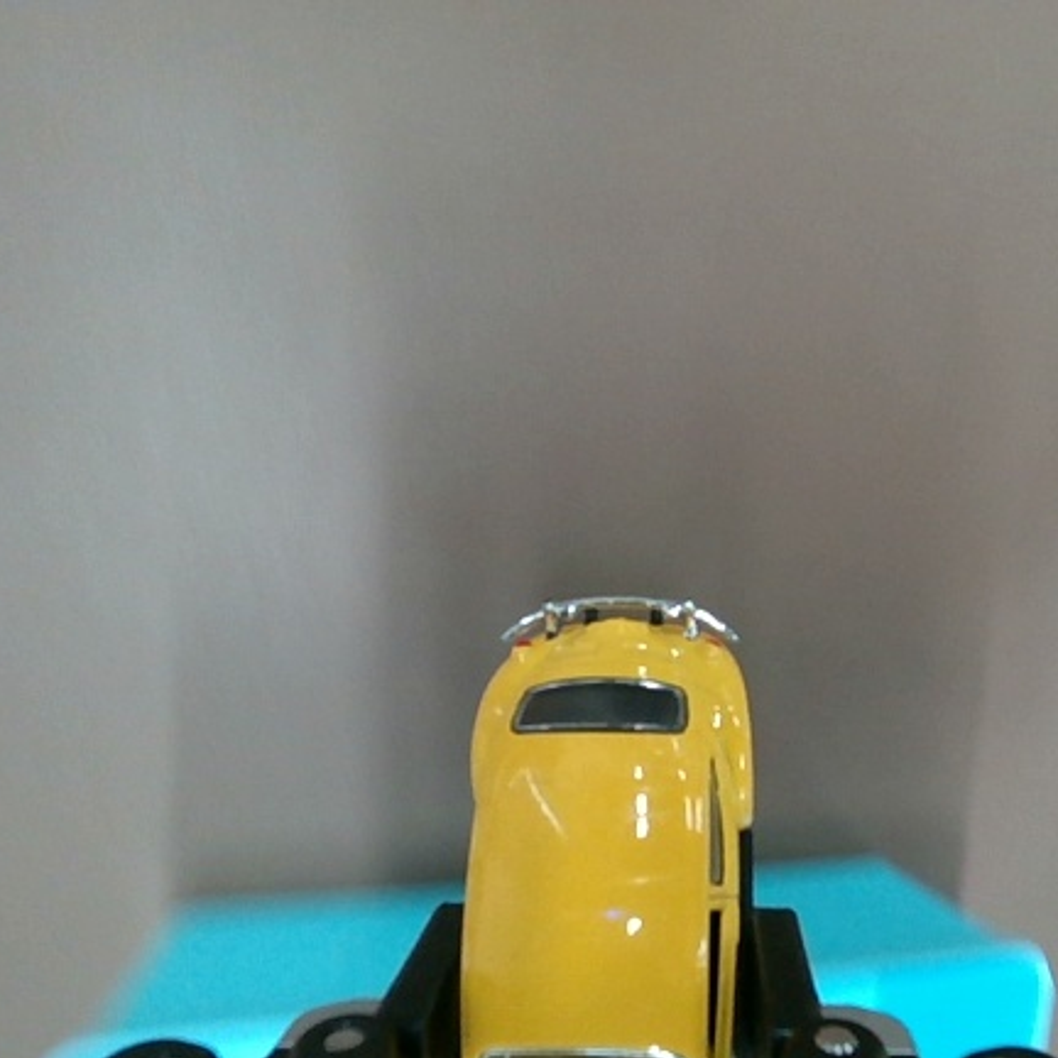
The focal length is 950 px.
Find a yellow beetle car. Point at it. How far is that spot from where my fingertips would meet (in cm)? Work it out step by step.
Where the fingertips would meet: pixel (614, 957), depth ≈ 16.4 cm
Yellow beetle car: pixel (613, 740), depth ≈ 13.7 cm
Ahead = object depth − fingertip depth = 13.7 − 16.4 = -2.7 cm
Right of the fingertips ≈ 0.2 cm
Down from the fingertips ≈ -4.2 cm
Distance = √(ahead² + right² + down²) = √((-2.7)² + 0.2² + (-4.2)²) = 5.0 cm
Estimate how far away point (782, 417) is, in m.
0.375
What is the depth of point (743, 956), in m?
0.145
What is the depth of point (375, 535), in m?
0.337
